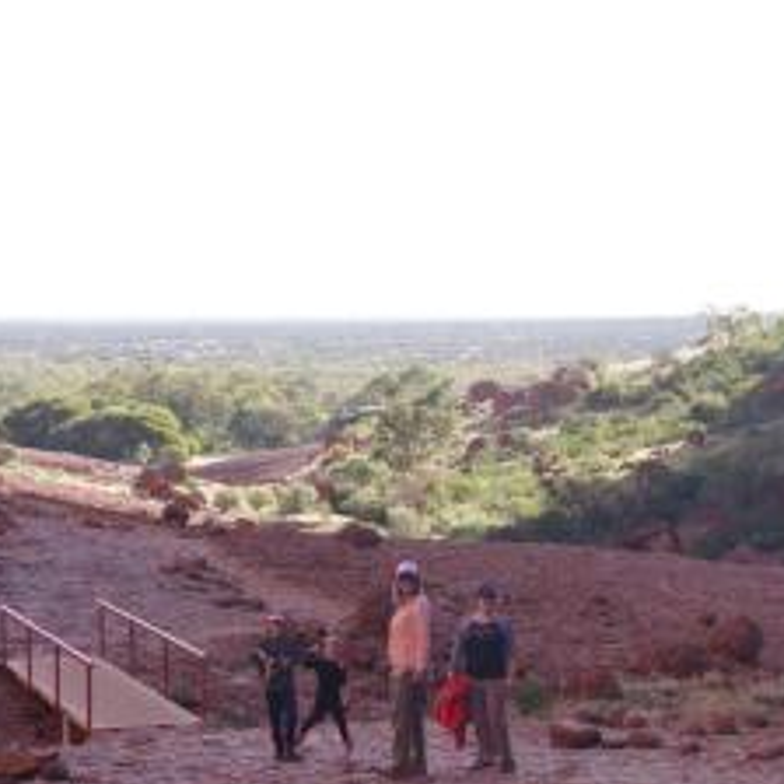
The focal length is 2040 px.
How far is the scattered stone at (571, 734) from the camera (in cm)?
1391.4
